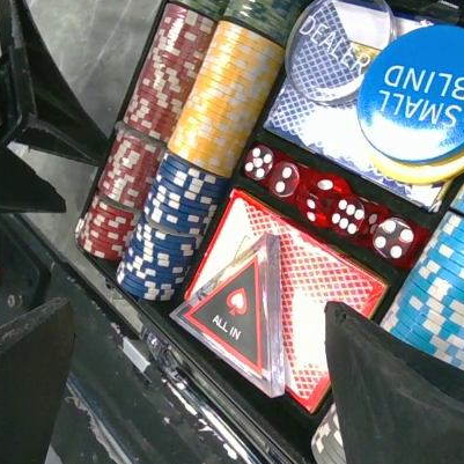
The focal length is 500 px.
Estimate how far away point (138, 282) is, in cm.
26.6
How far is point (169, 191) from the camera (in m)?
0.254
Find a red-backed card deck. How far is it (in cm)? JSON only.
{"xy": [321, 278], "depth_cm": 21.6}
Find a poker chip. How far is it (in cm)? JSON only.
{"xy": [242, 61], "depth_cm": 23.4}
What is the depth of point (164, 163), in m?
0.258
